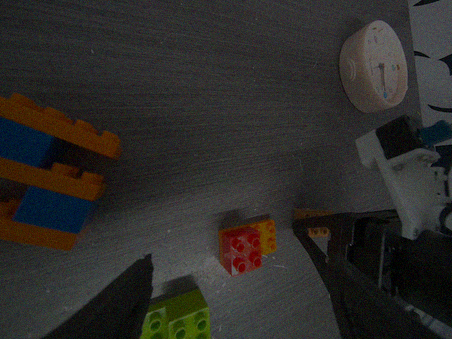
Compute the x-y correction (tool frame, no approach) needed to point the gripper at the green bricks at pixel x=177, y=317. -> Left 4.4 cm; down 7.4 cm.
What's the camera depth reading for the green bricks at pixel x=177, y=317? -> Approx. 14.3 cm.
